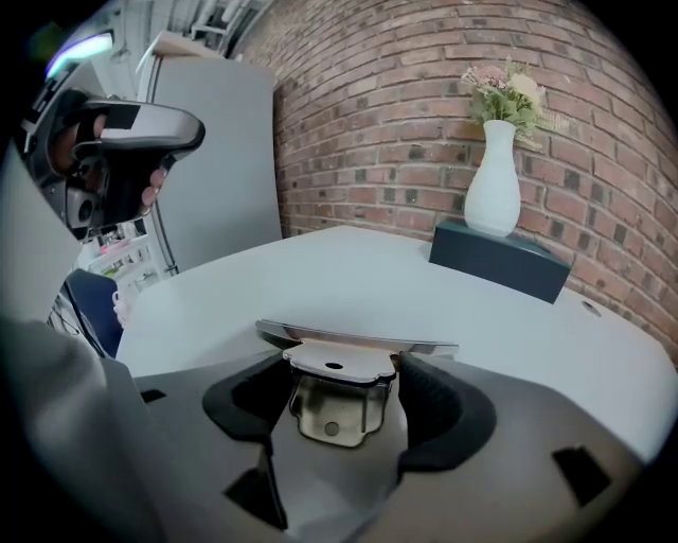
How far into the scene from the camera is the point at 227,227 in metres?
0.57

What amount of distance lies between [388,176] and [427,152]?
12.8 cm

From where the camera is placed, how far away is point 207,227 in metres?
0.51

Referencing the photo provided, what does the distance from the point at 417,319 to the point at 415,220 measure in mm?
345

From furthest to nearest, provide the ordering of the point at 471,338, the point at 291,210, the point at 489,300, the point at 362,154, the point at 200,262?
the point at 291,210, the point at 200,262, the point at 362,154, the point at 489,300, the point at 471,338

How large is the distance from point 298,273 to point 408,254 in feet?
0.76

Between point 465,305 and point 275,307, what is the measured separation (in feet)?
0.80

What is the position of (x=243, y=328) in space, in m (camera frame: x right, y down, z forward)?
(-0.108, 0.061, 0.153)

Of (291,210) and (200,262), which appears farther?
(291,210)

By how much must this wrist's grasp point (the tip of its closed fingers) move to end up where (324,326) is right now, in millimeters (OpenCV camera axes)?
(-11, 3, 55)

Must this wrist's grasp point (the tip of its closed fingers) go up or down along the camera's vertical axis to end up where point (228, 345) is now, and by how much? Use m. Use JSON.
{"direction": "down", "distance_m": 0.020}

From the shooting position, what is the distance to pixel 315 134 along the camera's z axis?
515mm

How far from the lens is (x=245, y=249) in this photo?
663 mm

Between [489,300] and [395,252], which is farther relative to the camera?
[395,252]

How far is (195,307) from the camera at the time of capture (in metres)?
0.18

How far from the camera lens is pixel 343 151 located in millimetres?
475

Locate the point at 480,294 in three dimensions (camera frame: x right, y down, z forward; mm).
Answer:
(206, 33, 195)

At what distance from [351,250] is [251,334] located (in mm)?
259

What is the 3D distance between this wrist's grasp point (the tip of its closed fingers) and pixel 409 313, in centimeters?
10.8

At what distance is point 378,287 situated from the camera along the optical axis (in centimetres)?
22.2

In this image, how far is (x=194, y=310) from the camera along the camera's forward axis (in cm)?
17.2

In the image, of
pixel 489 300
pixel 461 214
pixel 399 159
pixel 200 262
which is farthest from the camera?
pixel 200 262

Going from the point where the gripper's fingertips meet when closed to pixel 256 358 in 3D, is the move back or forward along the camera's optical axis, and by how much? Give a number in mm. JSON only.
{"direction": "back", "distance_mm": 24}

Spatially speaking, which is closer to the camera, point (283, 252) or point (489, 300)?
point (489, 300)

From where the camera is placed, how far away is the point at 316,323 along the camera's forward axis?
6.45 inches

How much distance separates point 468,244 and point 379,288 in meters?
0.17

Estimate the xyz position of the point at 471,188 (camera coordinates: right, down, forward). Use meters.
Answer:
(0.243, -0.157, 0.231)
